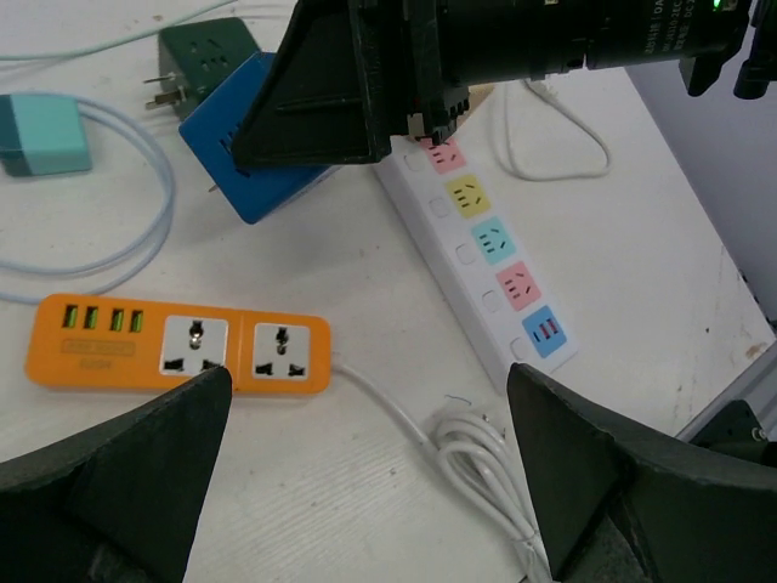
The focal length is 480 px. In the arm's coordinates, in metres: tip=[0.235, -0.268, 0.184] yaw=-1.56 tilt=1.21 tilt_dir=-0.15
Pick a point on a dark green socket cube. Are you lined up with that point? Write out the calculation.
Dark green socket cube: at (200, 54)
Going straight down, the gripper lands at: (274, 417)
Gap right in the picture ~ -0.073 m
Gap up in the picture ~ 0.214 m
Picture right, in the arm's axes = (cos(yaw), sin(yaw)) = (cos(-1.56), sin(-1.56)) = (0.011, -1.000)
Picture up, in the arm's axes = (-sin(yaw), cos(yaw)) = (1.000, 0.011)
Move = gap right * picture right + gap up * picture up = -0.073 * (0.011, -1.000) + 0.214 * (1.000, 0.011) = (0.213, 0.075) m
Goal = tip + move = (0.235, -0.268) + (0.213, 0.075) = (0.448, -0.193) m
Distance to move = sqrt(0.213**2 + 0.075**2) = 0.226 m
Lined up (within 0.02 m)? 0.226 >= 0.02, so no
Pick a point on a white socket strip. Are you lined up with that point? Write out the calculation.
White socket strip: at (481, 266)
Going straight down, the gripper lands at: (274, 417)
Gap right in the picture ~ 0.145 m
Gap up in the picture ~ 0.116 m
Picture right, in the arm's axes = (cos(yaw), sin(yaw)) = (cos(-1.56), sin(-1.56)) = (0.011, -1.000)
Picture up, in the arm's axes = (-sin(yaw), cos(yaw)) = (1.000, 0.011)
Move = gap right * picture right + gap up * picture up = 0.145 * (0.011, -1.000) + 0.116 * (1.000, 0.011) = (0.118, -0.144) m
Goal = tip + move = (0.235, -0.268) + (0.118, -0.144) = (0.353, -0.412) m
Distance to move = sqrt(0.118**2 + (-0.144)**2) = 0.186 m
Lined up (within 0.02 m)? 0.186 >= 0.02, so no
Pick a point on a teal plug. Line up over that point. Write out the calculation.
Teal plug: at (41, 126)
Going straight down, the gripper lands at: (274, 417)
Gap right in the picture ~ -0.151 m
Gap up in the picture ~ 0.158 m
Picture right, in the arm's axes = (cos(yaw), sin(yaw)) = (cos(-1.56), sin(-1.56)) = (0.011, -1.000)
Picture up, in the arm's axes = (-sin(yaw), cos(yaw)) = (1.000, 0.011)
Move = gap right * picture right + gap up * picture up = -0.151 * (0.011, -1.000) + 0.158 * (1.000, 0.011) = (0.156, 0.153) m
Goal = tip + move = (0.235, -0.268) + (0.156, 0.153) = (0.391, -0.115) m
Distance to move = sqrt(0.156**2 + 0.153**2) = 0.219 m
Lined up before moving (within 0.02 m)? 0.219 >= 0.02, so no
